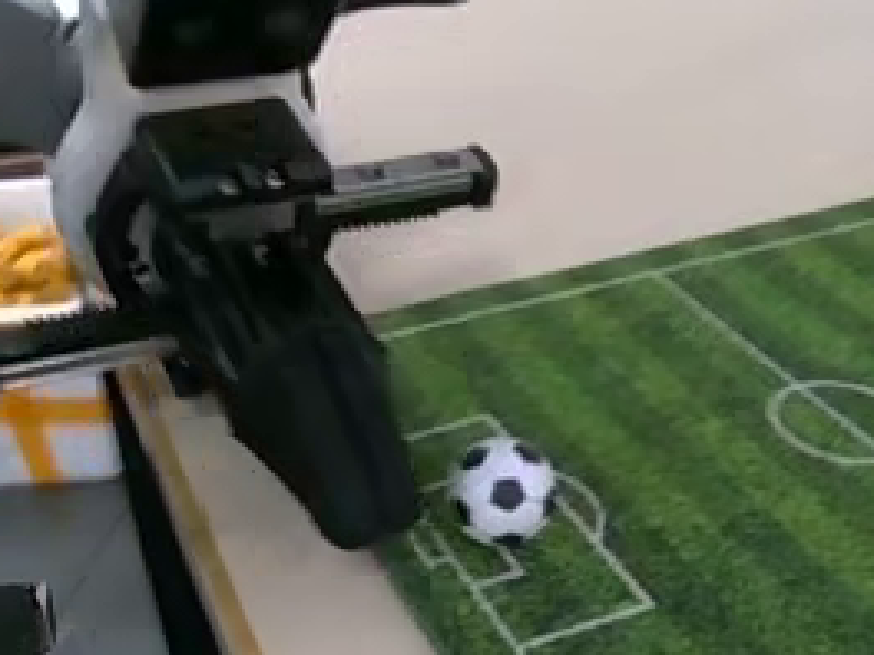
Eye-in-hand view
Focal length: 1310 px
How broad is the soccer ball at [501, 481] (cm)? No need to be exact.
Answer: 2 centimeters
